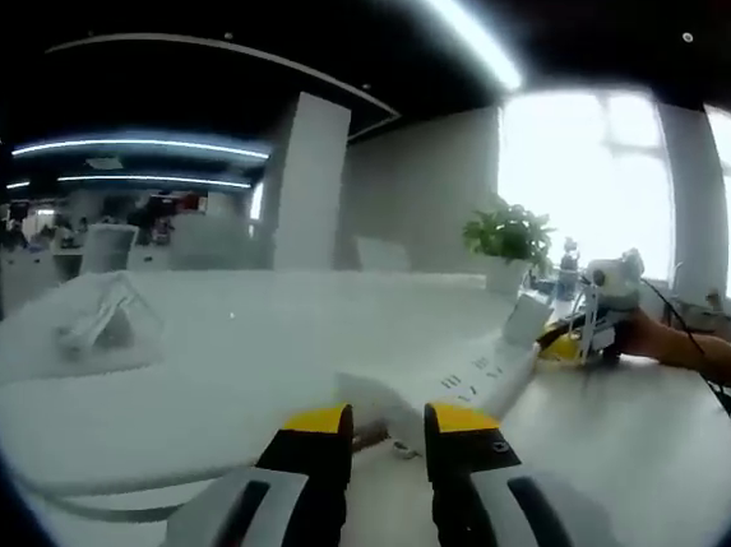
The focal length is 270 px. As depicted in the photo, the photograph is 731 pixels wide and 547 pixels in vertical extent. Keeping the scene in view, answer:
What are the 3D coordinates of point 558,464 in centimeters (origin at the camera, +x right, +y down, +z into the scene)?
(10.8, 11.0, 9.5)

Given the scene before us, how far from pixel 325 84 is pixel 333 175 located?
1.074m

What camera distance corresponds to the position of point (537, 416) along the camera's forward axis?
0.485 feet

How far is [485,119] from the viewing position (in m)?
2.197

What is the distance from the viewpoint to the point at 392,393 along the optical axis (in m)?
0.133

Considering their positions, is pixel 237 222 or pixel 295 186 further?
pixel 295 186

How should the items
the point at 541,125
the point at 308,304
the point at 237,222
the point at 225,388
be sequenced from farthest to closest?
the point at 541,125
the point at 237,222
the point at 308,304
the point at 225,388

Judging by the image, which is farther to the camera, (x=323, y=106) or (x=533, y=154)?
(x=323, y=106)

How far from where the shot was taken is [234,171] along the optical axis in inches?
144.87

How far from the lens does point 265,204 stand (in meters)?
2.708

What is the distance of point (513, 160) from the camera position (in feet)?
6.780

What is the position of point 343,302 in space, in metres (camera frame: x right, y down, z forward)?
(-0.037, 0.049, 0.452)

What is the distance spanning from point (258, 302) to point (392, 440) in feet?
1.029

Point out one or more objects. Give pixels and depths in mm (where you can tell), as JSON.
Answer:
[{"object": "white power strip", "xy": [473, 374], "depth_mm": 165}, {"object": "clear stand", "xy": [97, 323]}, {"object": "white charger", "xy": [526, 316], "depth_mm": 241}, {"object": "white desk", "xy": [218, 393], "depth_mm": 150}, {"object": "potted plant", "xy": [509, 233], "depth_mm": 840}]

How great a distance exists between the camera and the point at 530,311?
0.240m

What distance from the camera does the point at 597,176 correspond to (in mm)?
1492

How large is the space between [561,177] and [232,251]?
2430mm

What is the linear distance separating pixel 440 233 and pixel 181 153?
386.9cm
